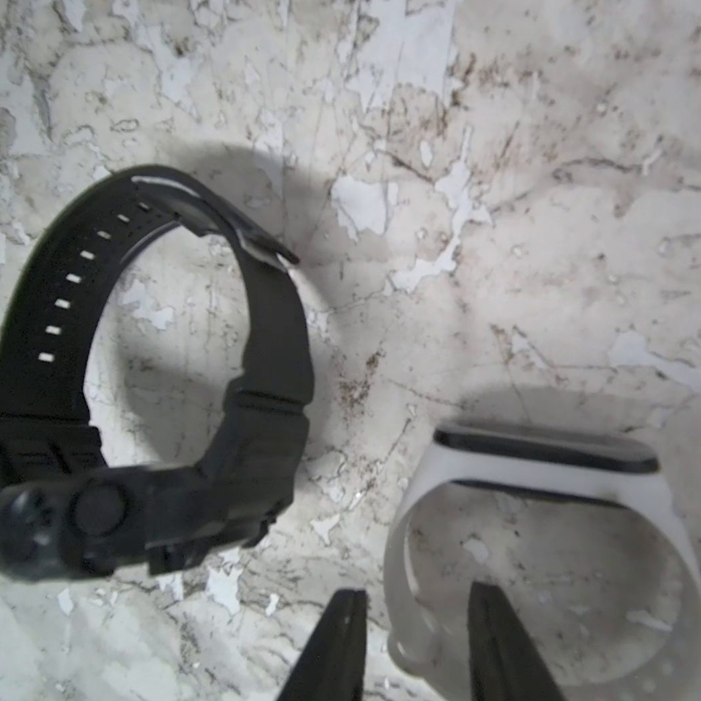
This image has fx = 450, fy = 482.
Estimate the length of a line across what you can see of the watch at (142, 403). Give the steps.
Real size ≈ 8.1 cm
Edge pixels: (129, 169), (153, 574)
Size in the image = √((153 - 129)² + (574 - 169)²) = 406 px
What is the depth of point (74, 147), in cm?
12.9
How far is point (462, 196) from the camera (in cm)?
10.7
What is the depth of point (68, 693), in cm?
14.5
